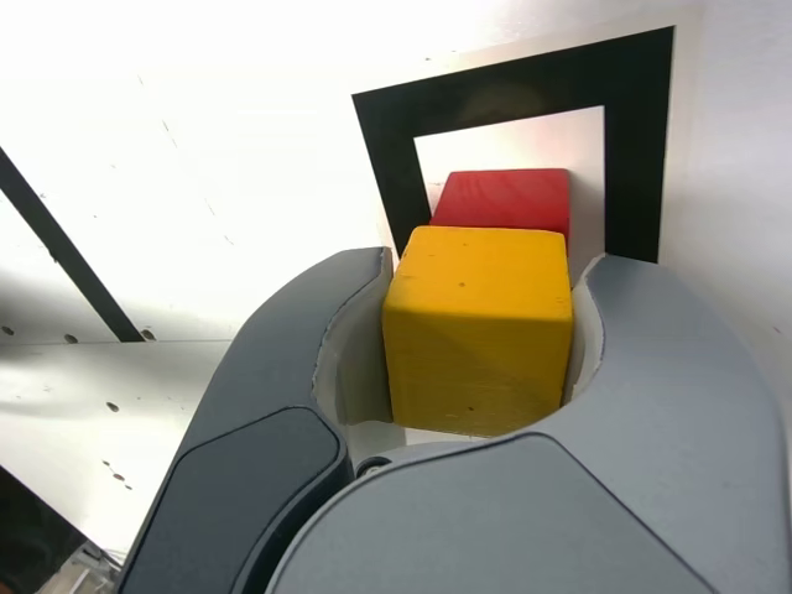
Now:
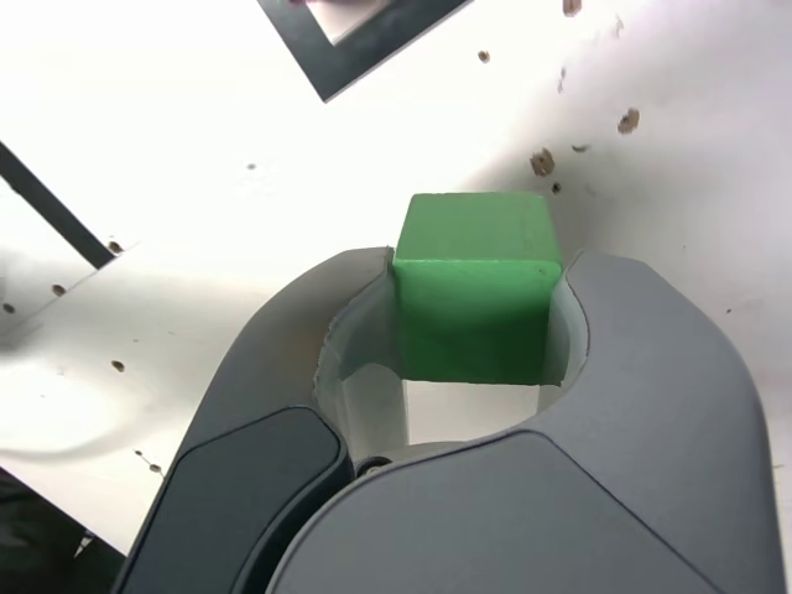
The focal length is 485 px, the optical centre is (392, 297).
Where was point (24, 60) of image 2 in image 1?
[110, 172]
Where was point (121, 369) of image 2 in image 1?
[115, 410]
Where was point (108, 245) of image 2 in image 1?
[141, 331]
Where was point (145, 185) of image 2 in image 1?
[202, 308]
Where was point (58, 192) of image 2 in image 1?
[103, 276]
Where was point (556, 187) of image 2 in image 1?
hidden
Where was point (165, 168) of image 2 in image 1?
[229, 306]
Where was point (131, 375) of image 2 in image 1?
[123, 417]
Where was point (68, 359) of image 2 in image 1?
[59, 384]
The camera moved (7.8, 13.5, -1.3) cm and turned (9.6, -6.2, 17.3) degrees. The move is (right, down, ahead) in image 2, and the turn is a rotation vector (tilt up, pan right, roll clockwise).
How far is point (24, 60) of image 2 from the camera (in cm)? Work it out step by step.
Match in image 1: (110, 172)
Lens distortion: small
With the camera's turn undone = (110, 172) rotated by (-9.6, 6.2, -17.3) degrees = (169, 334)
Shift in y = 334 − 60 = 274 px
Pixels from centre = 334 − 297 = 37 px
Depth = (focal length × move down − pixels from centre × move ahead) / shift = (485 × 13.5 − 37 × (-1.3)) / 274 = (6547.5 − (-48.1)) / 274 = 6595.6 / 274 = 24.1 cm
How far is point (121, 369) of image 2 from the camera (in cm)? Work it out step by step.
Match in image 1: (115, 410)
Lens distortion: small
With the camera's turn undone = (115, 410) rotated by (-9.6, 6.2, -17.3) degrees = (222, 563)
Shift in y = 563 − 369 = 194 px
Pixels from centre = 563 − 297 = 266 px
Depth = (focal length × move down − pixels from centre × move ahead) / shift = (485 × 13.5 − 266 × (-1.3)) / 194 = (6547.5 − (-345.8)) / 194 = 6893.3 / 194 = 35.5 cm
